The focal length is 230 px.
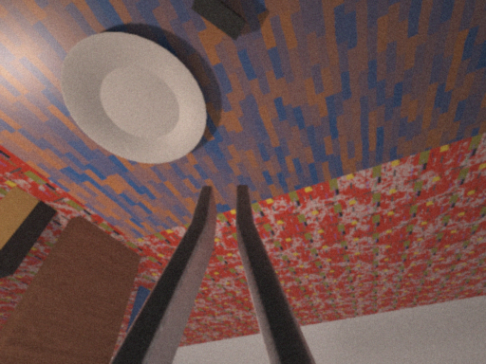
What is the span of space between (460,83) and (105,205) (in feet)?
2.470

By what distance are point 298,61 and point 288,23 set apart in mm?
54

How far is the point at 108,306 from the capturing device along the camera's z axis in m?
1.620

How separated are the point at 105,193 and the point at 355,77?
557 millimetres

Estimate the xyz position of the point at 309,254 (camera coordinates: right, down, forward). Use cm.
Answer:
(65.2, 70.8, 222.0)

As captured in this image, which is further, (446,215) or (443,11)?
(446,215)

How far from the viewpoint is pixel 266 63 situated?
0.350m

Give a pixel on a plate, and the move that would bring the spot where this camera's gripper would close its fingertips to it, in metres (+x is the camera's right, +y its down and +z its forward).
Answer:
[133, 97], offset (-0.171, -0.146, 0.267)

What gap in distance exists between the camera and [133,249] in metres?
1.979

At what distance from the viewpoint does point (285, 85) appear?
1.232 ft

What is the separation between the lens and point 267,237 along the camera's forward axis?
77.65 inches

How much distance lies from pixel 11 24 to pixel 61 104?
0.111 m

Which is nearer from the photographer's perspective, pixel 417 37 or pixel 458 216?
pixel 417 37

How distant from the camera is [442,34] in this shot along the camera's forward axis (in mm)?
337

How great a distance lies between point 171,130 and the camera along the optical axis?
41.6 centimetres

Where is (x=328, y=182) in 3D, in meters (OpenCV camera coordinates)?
(0.585, 0.003, 1.550)

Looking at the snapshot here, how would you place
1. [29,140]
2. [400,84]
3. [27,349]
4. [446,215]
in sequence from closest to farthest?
[400,84]
[29,140]
[27,349]
[446,215]

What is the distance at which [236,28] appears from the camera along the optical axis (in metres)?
0.297

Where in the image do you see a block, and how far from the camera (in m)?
(220,16), 0.287 m
